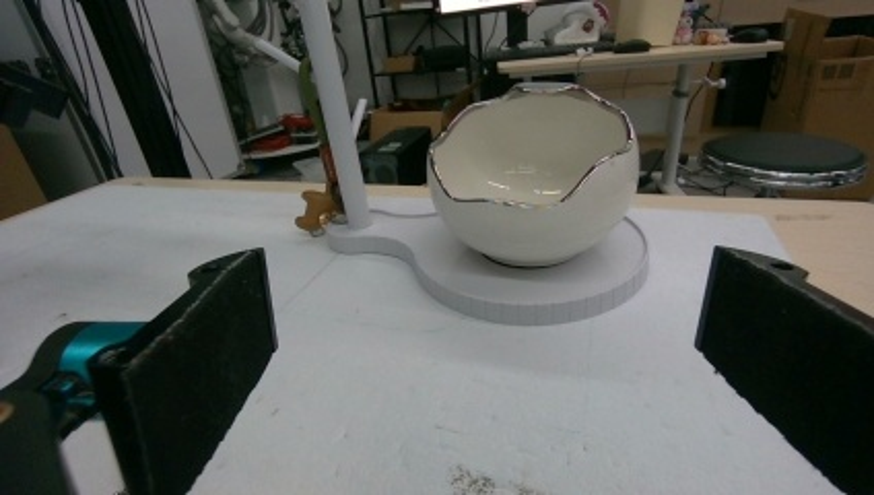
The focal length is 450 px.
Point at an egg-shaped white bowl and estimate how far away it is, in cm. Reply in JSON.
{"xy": [534, 155], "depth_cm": 33.7}
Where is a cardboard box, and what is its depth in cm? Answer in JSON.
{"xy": [390, 118], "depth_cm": 264.4}
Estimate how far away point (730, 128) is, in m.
2.15
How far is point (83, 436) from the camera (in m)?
0.23
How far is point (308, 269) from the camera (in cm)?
35.3
